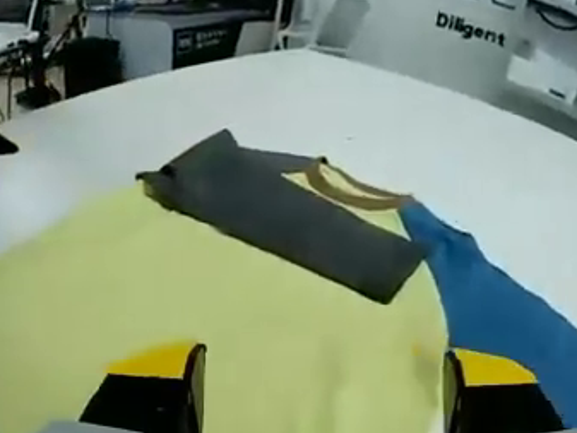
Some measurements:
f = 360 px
**Question:** What distance separates the spot at pixel (202, 86) from the spot at pixel (319, 320) in mm?
**Answer:** 574

**Question:** What's the distance to the spot at pixel (480, 231) from the camera position in mm?
**Answer:** 372

**Question:** What's the camera's distance to the spot at pixel (91, 219) in mm?
**Answer:** 316

